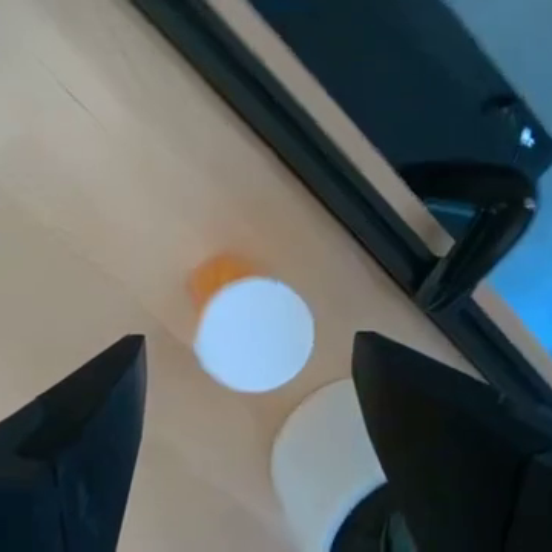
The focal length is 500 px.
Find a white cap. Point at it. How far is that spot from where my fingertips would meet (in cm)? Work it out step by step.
Where the fingertips would meet: pixel (251, 357), depth ≈ 10.9 cm
White cap: pixel (253, 344), depth ≈ 19.4 cm
Ahead = object depth - fingertip depth = 19.4 - 10.9 = 8.5 cm
Right of the fingertips ≈ 0.9 cm
Down from the fingertips ≈ 0.9 cm
Total distance = sqrt(ahead^2 + right^2 + down^2) = sqrt(8.5^2 + 0.9^2 + 0.9^2) = 8.6 cm
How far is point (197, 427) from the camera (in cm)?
27.3
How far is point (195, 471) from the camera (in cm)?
27.9
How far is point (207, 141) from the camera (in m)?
0.240
